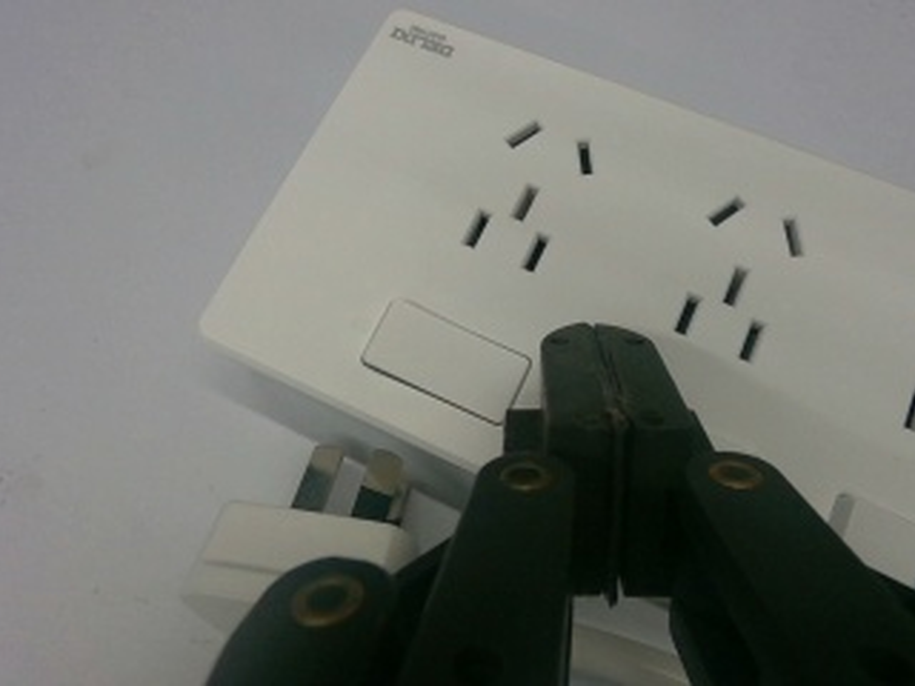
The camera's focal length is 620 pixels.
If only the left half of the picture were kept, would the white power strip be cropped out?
yes
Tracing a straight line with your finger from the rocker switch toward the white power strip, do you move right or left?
right
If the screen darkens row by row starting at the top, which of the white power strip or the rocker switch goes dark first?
the white power strip
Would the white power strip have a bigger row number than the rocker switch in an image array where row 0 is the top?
no
